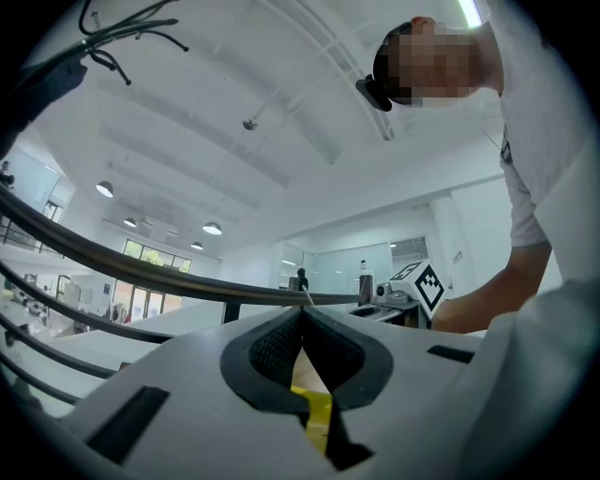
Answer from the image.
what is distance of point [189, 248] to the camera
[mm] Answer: 6508
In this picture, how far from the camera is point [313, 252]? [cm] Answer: 567.1
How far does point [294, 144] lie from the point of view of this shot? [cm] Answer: 304.1
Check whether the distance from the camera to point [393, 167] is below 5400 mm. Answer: yes
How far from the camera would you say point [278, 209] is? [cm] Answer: 429.8
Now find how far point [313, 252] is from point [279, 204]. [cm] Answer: 240.1
